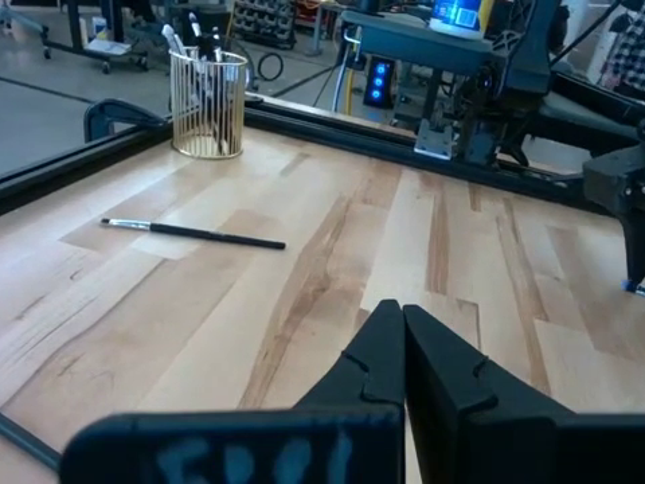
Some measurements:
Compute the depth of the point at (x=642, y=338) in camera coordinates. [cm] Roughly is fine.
32 cm
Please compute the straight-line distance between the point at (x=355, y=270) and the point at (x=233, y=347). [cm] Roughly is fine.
12 cm
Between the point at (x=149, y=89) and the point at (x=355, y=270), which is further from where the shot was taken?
the point at (x=149, y=89)
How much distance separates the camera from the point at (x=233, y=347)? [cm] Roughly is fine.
26 cm
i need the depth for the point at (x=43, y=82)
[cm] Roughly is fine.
327 cm
